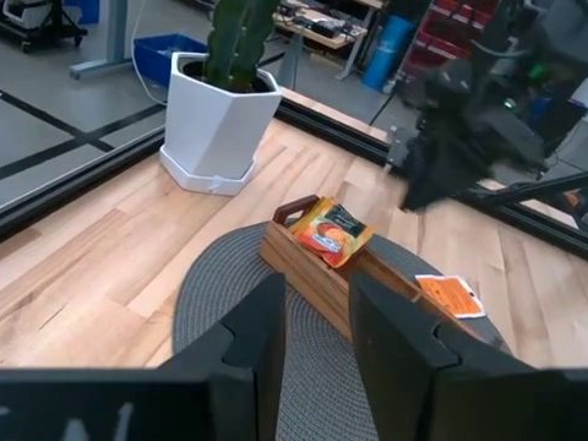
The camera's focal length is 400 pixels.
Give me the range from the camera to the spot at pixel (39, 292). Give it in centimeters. Around 32.6 cm.
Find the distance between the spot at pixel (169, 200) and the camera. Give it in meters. Around 0.476 m.
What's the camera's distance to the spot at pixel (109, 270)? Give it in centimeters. Around 36.8 cm.
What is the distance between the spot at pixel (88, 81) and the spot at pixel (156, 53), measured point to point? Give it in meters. Around 0.483 m.
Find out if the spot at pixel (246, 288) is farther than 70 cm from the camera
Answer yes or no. No.
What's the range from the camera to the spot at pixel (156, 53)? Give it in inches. Around 104.4 in.
